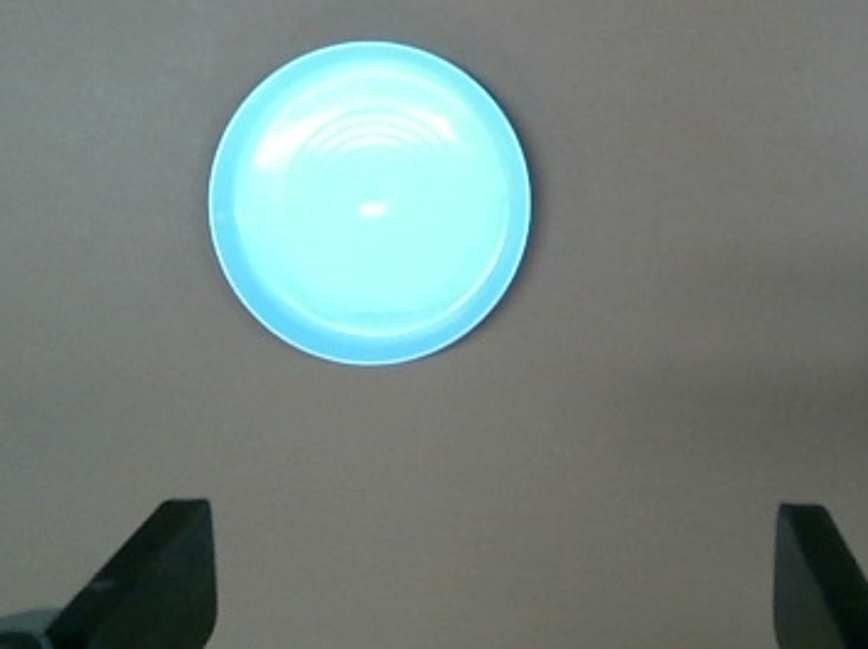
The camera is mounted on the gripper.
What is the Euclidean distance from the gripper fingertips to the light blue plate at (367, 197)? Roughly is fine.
Looks like 0.41m.
